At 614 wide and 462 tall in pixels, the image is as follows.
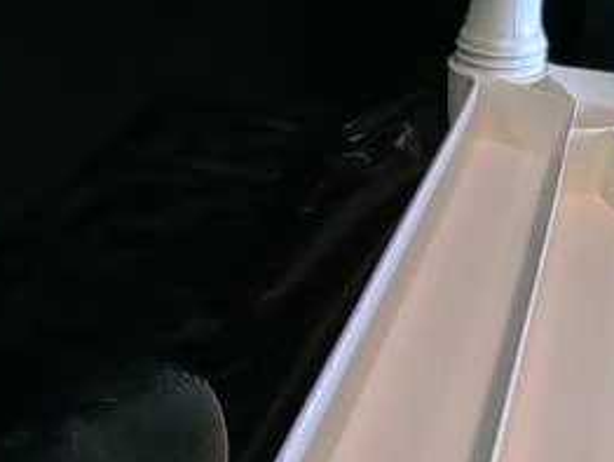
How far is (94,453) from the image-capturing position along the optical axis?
0.07 m

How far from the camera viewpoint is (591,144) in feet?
1.35

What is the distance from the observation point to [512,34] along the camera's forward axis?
0.46 meters

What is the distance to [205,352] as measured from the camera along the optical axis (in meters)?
0.37

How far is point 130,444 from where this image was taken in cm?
8.0

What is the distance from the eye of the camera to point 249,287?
426mm

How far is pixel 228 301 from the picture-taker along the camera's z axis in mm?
414

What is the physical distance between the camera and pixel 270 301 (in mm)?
407
